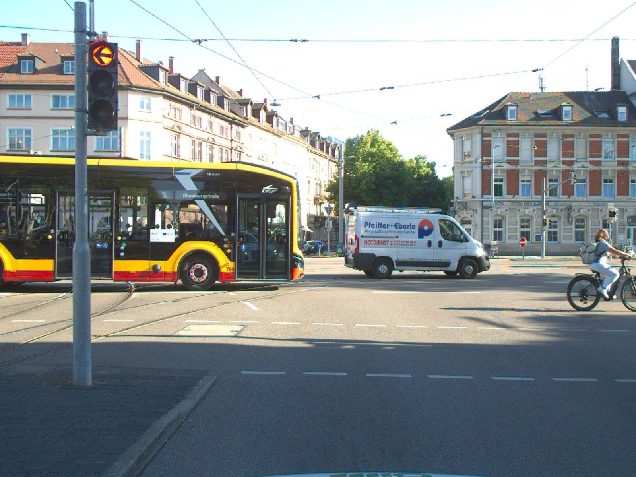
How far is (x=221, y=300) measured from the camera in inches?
561

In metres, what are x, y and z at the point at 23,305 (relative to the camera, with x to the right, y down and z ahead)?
(-6.05, 1.32, 13.49)

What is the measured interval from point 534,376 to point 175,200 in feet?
37.7

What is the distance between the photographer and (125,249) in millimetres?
16395

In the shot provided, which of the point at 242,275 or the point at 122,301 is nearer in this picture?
the point at 122,301

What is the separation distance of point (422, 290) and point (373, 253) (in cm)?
439

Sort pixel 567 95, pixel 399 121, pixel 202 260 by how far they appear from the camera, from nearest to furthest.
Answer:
pixel 202 260 < pixel 399 121 < pixel 567 95

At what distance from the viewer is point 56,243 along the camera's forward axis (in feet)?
61.0

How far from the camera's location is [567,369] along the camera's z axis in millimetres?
7468

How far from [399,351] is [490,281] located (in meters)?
12.9

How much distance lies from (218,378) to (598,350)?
5.24 m

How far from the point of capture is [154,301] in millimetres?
14262

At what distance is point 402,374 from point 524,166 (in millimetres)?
53418

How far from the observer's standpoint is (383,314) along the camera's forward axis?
12184mm

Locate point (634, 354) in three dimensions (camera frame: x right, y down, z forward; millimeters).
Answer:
(4247, 1486, 8438)

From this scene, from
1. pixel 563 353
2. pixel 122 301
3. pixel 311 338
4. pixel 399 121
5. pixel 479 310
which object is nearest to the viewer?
pixel 563 353

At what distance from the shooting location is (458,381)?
22.1 ft

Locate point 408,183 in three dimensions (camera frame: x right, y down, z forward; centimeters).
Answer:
(976, -568, 6881)

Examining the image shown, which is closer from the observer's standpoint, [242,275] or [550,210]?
[242,275]

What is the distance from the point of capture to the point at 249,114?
7844 cm

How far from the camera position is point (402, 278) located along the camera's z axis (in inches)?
855

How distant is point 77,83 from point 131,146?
54.1m

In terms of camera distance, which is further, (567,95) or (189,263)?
(567,95)
